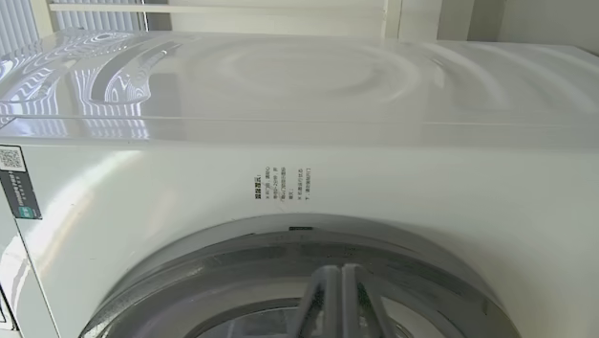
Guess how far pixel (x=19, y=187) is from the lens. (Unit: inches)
14.4
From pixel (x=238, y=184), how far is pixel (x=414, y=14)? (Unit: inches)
35.7
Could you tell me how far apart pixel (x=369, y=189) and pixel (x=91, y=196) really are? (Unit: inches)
8.6
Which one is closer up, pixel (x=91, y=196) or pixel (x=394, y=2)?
pixel (x=91, y=196)
